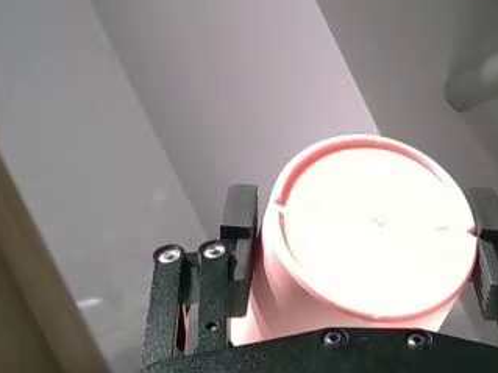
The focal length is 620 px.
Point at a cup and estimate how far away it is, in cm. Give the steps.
Position in the image: (370, 244)
Edge pixels: (260, 241), (476, 226)
Span in pixels = √((476 − 260)² + (241 − 226)²) = 217 px
Physical span ≈ 5.6 cm
Distance from the camera = focal length × physical span ÷ span in pixels = 620 × 5.6 ÷ 217 = 16.0 cm
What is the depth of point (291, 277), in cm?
14.3
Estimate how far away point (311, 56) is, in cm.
69.5
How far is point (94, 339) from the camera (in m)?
0.975
